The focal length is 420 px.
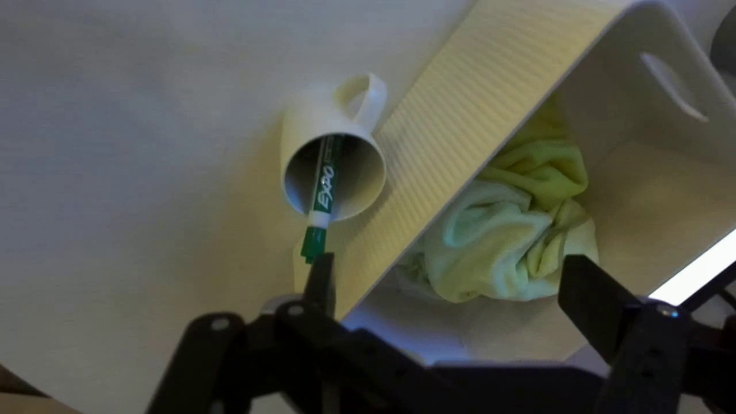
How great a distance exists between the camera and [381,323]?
1.733 ft

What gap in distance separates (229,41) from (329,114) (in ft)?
0.365

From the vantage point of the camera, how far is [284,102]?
39.0 centimetres

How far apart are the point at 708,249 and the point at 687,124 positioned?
11.6 centimetres

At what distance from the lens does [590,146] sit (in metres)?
0.492

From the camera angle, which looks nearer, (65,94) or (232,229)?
(65,94)

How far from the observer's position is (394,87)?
39.2cm

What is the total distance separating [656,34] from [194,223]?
43.2cm

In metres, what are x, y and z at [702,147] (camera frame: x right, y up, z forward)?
(0.312, 0.058, 0.394)

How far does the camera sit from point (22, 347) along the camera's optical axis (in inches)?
19.13

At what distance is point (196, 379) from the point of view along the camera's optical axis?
0.088 metres

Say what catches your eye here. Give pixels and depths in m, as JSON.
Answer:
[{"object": "green-capped marker", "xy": [324, 190], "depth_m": 0.326}, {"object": "white basket", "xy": [460, 92], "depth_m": 0.317}, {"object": "white mug", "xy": [313, 118], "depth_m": 0.316}]

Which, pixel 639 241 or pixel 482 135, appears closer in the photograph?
pixel 482 135

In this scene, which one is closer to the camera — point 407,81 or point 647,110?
point 407,81

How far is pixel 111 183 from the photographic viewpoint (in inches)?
15.58

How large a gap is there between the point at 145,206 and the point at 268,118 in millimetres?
154

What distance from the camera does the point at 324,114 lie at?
1.041 ft

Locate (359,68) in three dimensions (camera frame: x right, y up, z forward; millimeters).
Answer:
(-9, 130, 387)
